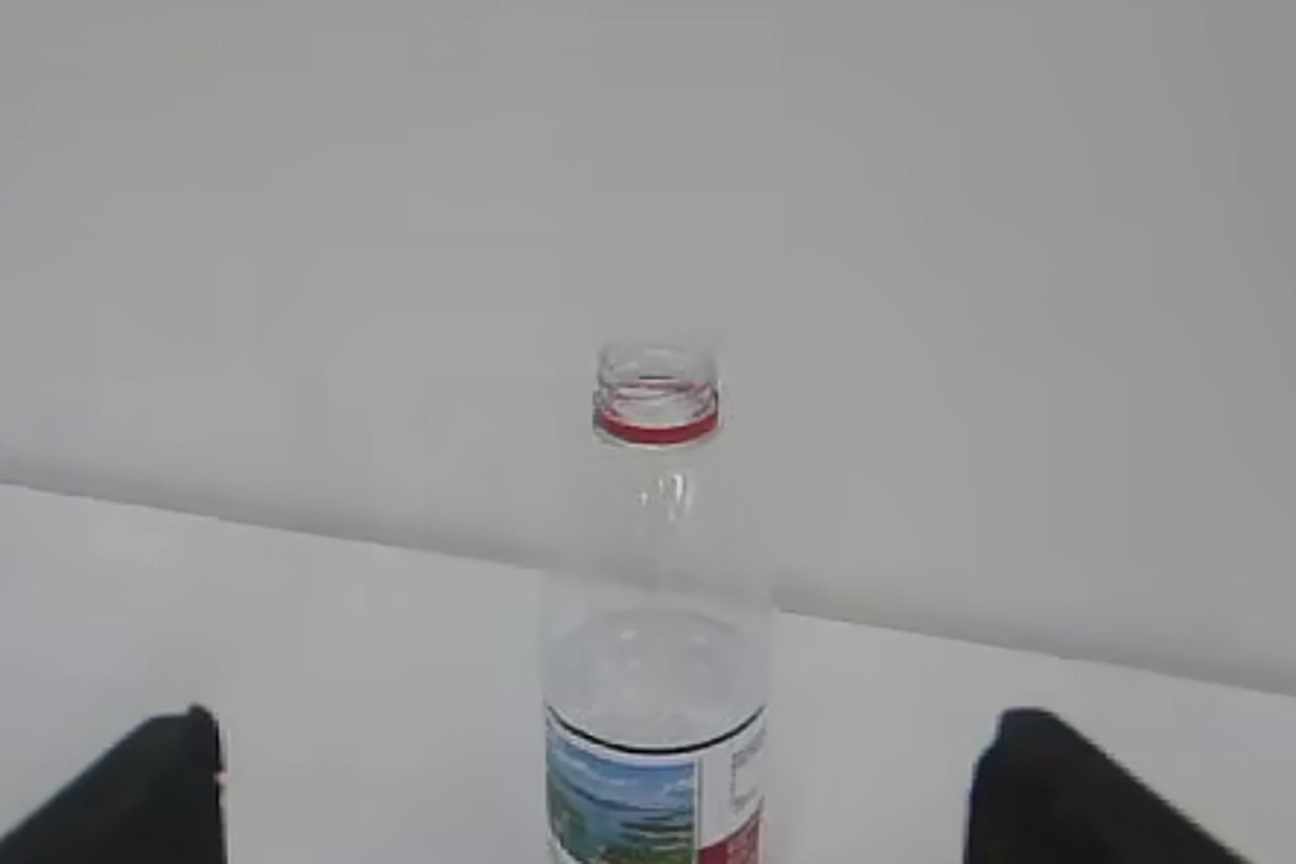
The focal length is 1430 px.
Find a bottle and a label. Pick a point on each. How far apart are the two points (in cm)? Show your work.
Bottle: pixel (661, 614), depth ≈ 36.4 cm
Label: pixel (655, 842), depth ≈ 38.4 cm
Offset across the image ≈ 6.3 cm
Depth offset = 38.4 − 36.4 = 2.0 cm
Total distance = √(offset across the image² + depth offset²) = √(6.3² + 2.0²) = 6.6 cm
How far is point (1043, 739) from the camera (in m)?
0.107
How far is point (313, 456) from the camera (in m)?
0.701
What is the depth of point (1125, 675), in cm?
59.6
